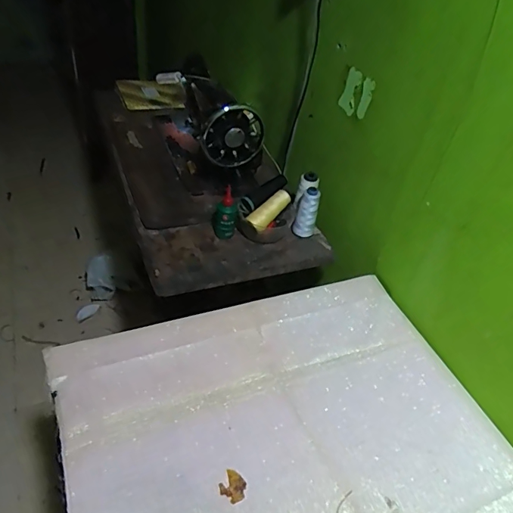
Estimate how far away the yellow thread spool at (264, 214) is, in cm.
94.7
